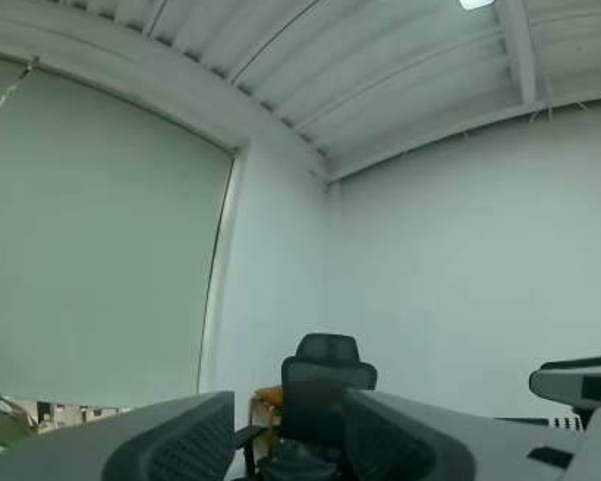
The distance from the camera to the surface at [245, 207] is 1616 millimetres.
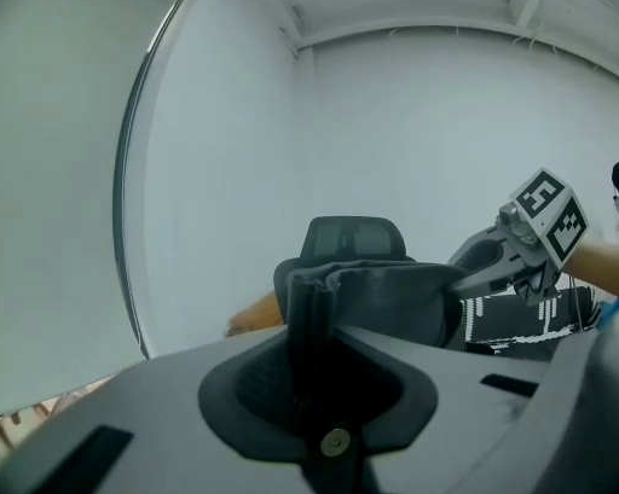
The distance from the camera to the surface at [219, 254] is 732 millimetres.
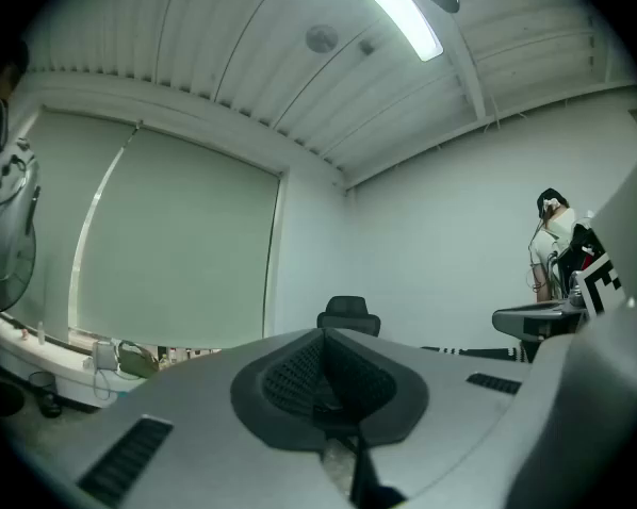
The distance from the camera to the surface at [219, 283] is 1352 millimetres.
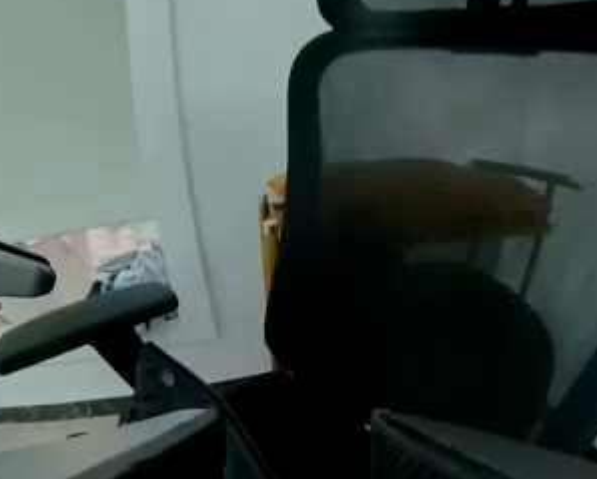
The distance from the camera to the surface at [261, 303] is 916 millimetres.
